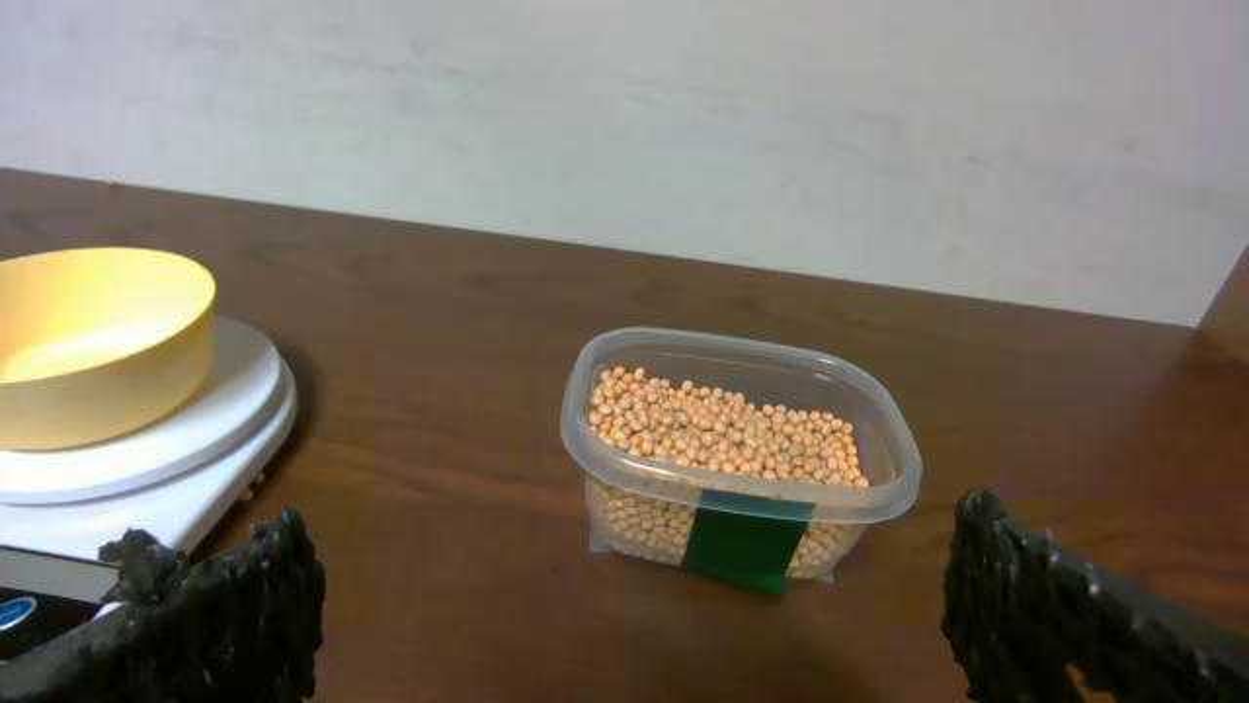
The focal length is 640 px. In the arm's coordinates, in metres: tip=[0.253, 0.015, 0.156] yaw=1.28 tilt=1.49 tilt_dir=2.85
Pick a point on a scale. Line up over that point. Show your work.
Scale: at (186, 448)
Spot straight below the gripper: below the image
Gap right in the image ≈ -0.183 m
Gap up in the image ≈ 0.155 m
Image right, in the arm's axes = (cos(yaw), sin(yaw)) = (cos(1.28), sin(1.28)) = (0.287, 0.958)
Image up, in the arm's axes = (-sin(yaw), cos(yaw)) = (-0.958, 0.287)
Move = gap right × image right + gap up × image up = -0.183 × (0.287, 0.958) + 0.155 × (-0.958, 0.287) = (-0.201, -0.131) m
Goal = tip + move = (0.253, 0.015) + (-0.201, -0.131) = (0.052, -0.116) m
Distance to move = √((-0.201)² + (-0.131)²) = 0.240 m
Lined up before the move (within 0.02 m)? 0.240 ≥ 0.02, so no
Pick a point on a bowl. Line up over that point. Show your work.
Bowl: at (88, 336)
Spot straight below the gripper: below the image
Gap right in the image ≈ -0.265 m
Gap up in the image ≈ 0.214 m
Image right, in the arm's axes = (cos(yaw), sin(yaw)) = (cos(1.28), sin(1.28)) = (0.287, 0.958)
Image up, in the arm's axes = (-sin(yaw), cos(yaw)) = (-0.958, 0.287)
Move = gap right × image right + gap up × image up = -0.265 × (0.287, 0.958) + 0.214 × (-0.958, 0.287) = (-0.281, -0.192) m
Goal = tip + move = (0.253, 0.015) + (-0.281, -0.192) = (-0.028, -0.177) m
Distance to move = √((-0.281)² + (-0.192)²) = 0.340 m
Lined up before the move (within 0.02 m)? 0.340 ≥ 0.02, so no
